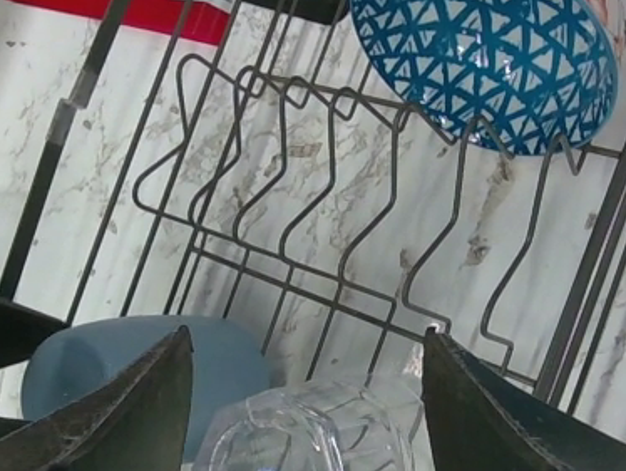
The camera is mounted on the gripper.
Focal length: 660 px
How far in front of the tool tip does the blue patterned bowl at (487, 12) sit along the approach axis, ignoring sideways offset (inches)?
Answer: 7.9 in.
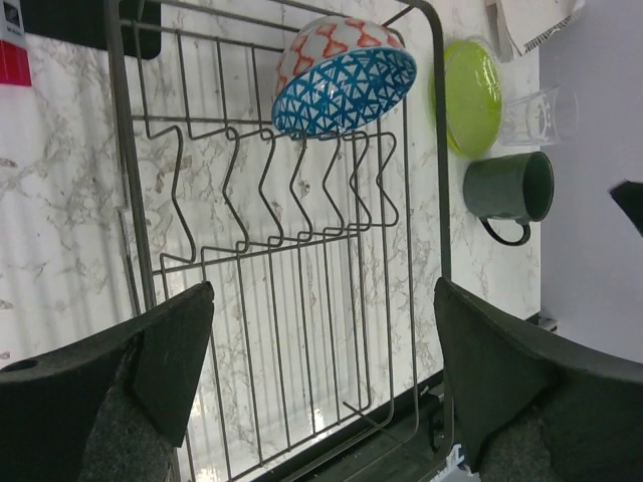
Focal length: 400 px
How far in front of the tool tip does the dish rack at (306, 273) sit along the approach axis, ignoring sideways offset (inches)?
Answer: 5.8 in.
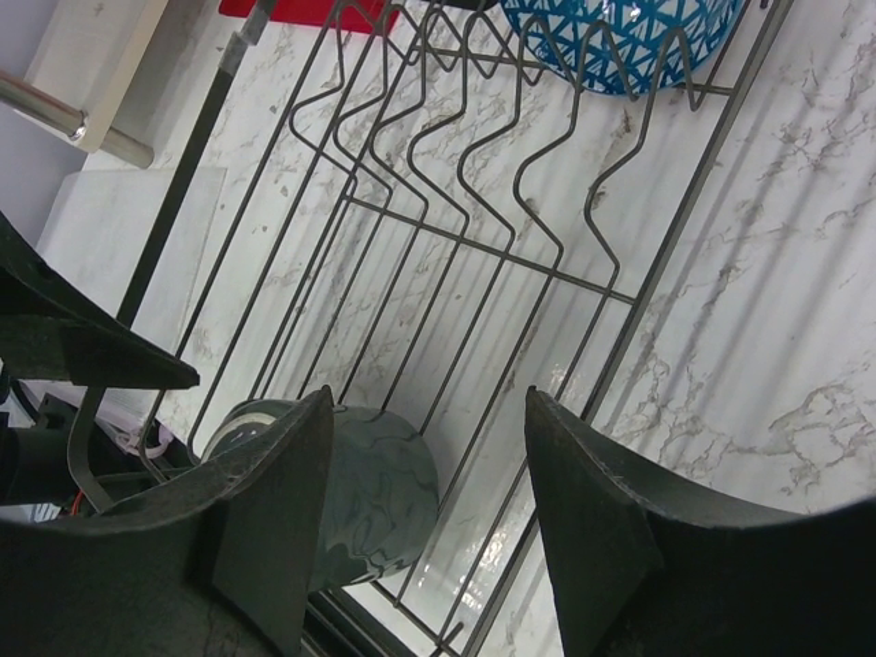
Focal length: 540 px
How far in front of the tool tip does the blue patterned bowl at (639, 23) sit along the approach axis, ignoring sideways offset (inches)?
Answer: 8.3 in.
